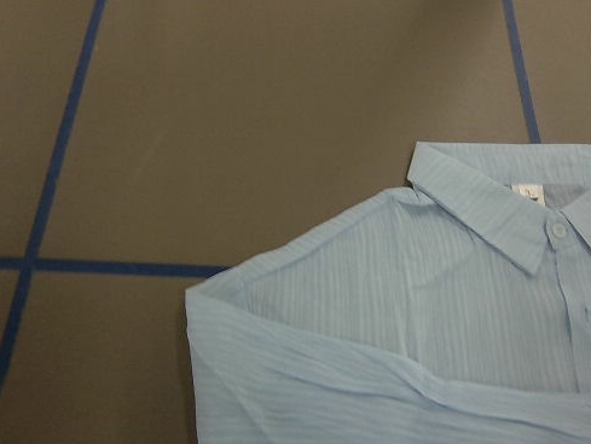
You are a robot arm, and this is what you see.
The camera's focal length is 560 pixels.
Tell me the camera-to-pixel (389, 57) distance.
20.5 inches
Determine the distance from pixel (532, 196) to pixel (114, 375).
13.6 inches
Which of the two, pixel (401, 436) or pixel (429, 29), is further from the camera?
Pixel (429, 29)
